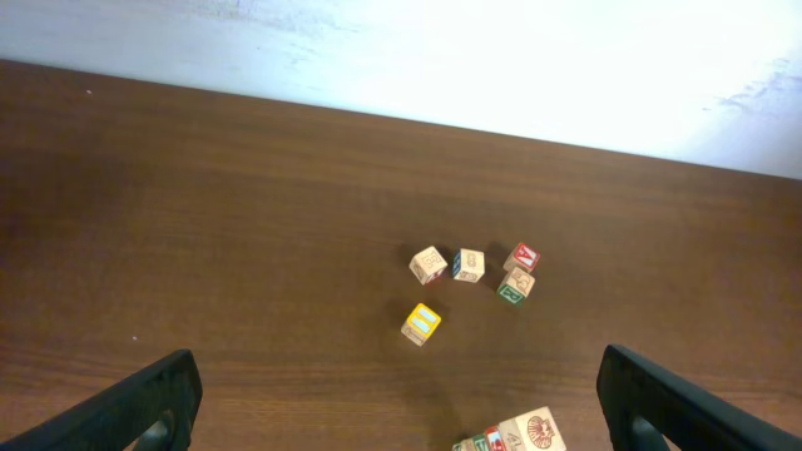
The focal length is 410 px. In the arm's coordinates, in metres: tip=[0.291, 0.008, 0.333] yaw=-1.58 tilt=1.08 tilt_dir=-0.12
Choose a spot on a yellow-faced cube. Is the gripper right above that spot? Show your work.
Yellow-faced cube: pixel (421, 323)
Spot straight below the gripper: below the picture
Offset right in the picture ≈ 0.090 m
Offset up in the picture ≈ 0.139 m
Picture right, in the arm's axes = (cos(yaw), sin(yaw)) = (cos(-1.58), sin(-1.58)) = (-0.009, -1.000)
Picture up, in the arm's axes = (-sin(yaw), cos(yaw)) = (1.000, -0.009)
Move = offset right · picture right + offset up · picture up = 0.090 · (-0.009, -1.000) + 0.139 · (1.000, -0.009) = (0.138, -0.091) m
Goal = tip + move = (0.291, 0.008) + (0.138, -0.091) = (0.429, -0.083) m
Distance to move = √(0.138² + (-0.091)²) = 0.165 m
Lined up (within 0.02 m)? 0.165 ≥ 0.02, so no
